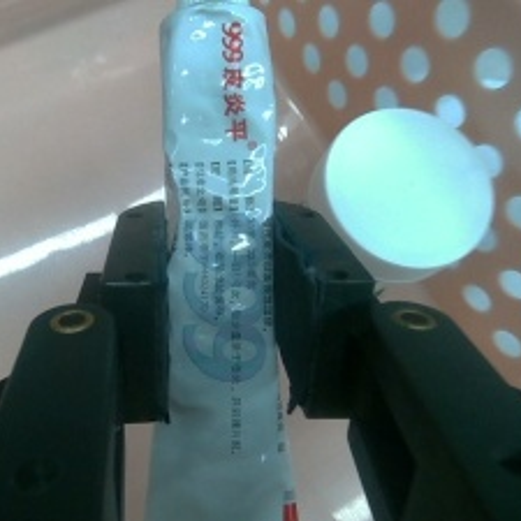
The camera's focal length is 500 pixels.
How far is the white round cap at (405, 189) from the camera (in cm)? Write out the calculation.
Actual size: about 4.0 cm
Edges: (348, 123), (464, 256)
Apparent size = sqrt((464 - 348)^2 + (256 - 123)^2) = 176 px
Distance from the camera = focal length * actual size / apparent size = 500 * 4.0 / 176 = 11.4 cm
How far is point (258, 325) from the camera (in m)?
0.095
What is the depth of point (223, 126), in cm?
9.3
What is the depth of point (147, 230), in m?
0.100
